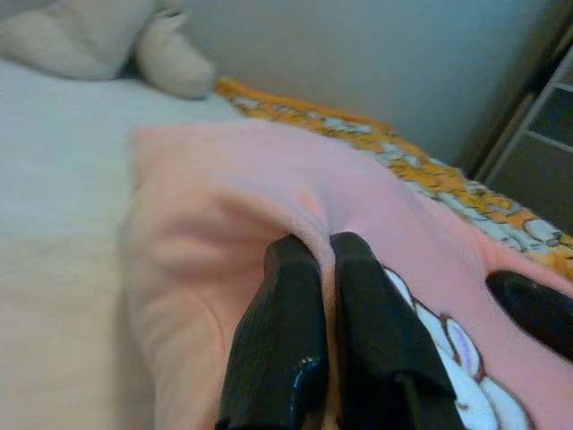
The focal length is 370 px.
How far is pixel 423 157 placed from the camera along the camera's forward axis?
1113 mm

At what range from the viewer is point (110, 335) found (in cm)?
28.9

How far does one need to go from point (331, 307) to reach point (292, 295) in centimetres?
1.1

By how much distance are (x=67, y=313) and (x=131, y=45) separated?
77.6 cm

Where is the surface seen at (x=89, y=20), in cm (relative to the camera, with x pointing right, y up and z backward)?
(-44.3, 43.0, -80.5)

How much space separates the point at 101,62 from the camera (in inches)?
32.87

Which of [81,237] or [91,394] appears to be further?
[81,237]

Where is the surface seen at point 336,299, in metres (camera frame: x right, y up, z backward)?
(0.010, -0.017, -0.075)

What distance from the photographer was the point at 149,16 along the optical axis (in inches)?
33.78

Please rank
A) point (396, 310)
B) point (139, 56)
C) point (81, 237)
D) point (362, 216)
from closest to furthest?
point (396, 310)
point (362, 216)
point (81, 237)
point (139, 56)

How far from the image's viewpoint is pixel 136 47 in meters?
0.872

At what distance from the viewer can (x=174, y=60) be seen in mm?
880

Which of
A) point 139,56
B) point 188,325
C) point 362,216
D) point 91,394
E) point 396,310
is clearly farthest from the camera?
point 139,56

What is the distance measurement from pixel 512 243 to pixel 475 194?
0.225m

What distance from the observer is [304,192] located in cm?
12.3

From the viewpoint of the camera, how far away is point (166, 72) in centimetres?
88.1

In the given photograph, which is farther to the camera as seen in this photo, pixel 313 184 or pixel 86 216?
pixel 86 216

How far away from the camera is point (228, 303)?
11.6 cm

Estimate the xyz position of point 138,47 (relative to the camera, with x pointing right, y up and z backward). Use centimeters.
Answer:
(-36.1, 39.9, -87.1)

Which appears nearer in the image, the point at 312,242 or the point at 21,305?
the point at 312,242

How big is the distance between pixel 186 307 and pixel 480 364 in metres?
0.093

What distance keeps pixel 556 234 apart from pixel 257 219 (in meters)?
0.977

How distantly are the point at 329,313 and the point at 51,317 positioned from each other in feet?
0.973
